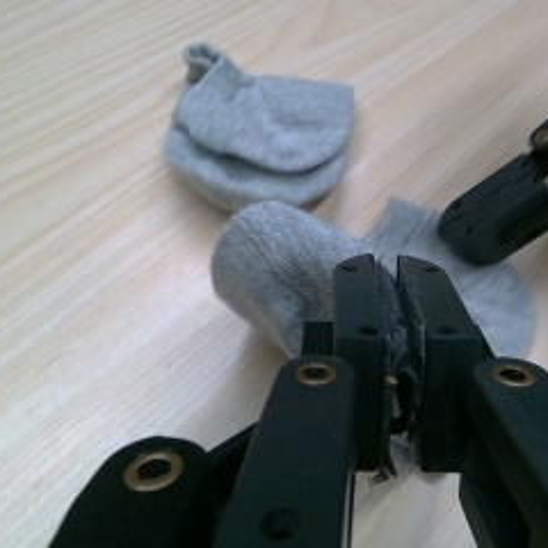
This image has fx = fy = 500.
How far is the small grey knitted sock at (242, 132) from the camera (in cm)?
20.1
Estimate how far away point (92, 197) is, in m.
0.193
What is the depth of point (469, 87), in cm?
25.9
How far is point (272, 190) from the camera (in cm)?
19.0
